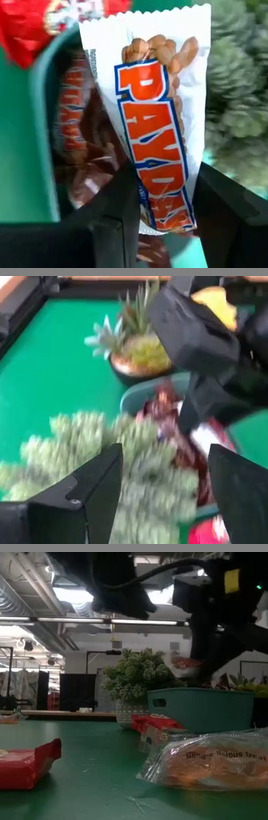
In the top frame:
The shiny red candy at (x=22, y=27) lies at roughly 12.0 centimeters from the camera.
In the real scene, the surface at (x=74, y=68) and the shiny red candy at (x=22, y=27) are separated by 3.2 centimeters, point to point.
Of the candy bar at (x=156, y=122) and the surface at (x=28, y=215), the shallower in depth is the candy bar at (x=156, y=122).
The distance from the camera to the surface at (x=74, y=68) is 13.4 centimeters.
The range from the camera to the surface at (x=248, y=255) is 5.6 centimeters.
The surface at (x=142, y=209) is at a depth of 9.2 centimeters.
